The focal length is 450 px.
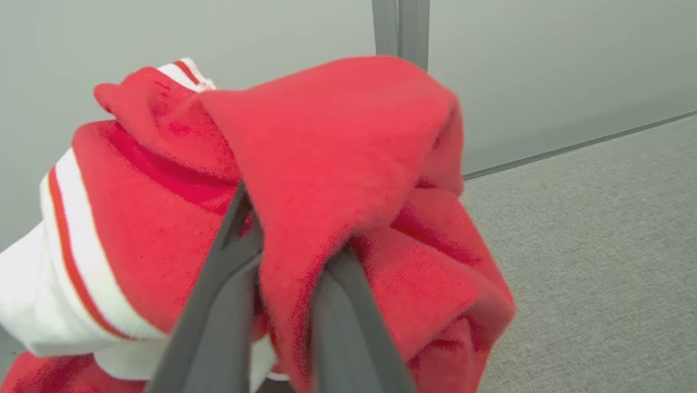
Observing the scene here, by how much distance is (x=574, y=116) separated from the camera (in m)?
0.813

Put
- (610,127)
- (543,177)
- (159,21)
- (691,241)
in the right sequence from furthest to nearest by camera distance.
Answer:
(610,127)
(159,21)
(543,177)
(691,241)

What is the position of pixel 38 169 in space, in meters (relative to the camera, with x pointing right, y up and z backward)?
(-0.436, 0.035, -0.565)

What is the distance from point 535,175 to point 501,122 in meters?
0.366

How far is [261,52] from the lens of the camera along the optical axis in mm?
556

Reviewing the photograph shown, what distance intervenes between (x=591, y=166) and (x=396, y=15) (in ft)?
0.978

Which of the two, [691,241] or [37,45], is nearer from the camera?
[691,241]

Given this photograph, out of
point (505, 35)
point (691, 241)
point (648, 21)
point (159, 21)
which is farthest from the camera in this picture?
point (648, 21)

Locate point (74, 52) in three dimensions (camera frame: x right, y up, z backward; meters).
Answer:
(-0.327, 0.172, -0.476)

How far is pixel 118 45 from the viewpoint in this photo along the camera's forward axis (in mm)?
489

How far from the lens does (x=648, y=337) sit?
0.315 m

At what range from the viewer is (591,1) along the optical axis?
0.661 meters

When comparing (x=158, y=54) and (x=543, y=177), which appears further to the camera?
(x=158, y=54)

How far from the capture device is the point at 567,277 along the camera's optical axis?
1.143ft

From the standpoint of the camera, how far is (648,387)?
29.5cm

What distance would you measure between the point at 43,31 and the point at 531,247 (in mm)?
543

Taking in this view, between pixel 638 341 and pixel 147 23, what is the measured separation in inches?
21.01

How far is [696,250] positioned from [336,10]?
419 mm

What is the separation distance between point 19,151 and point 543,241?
24.55 inches

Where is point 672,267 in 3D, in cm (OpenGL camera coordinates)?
(22.1, -4.8, -34.9)

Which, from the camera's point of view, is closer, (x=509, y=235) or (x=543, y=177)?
(x=509, y=235)

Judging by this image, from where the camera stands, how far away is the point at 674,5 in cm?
71.4

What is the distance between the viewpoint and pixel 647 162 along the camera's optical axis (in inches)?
16.93
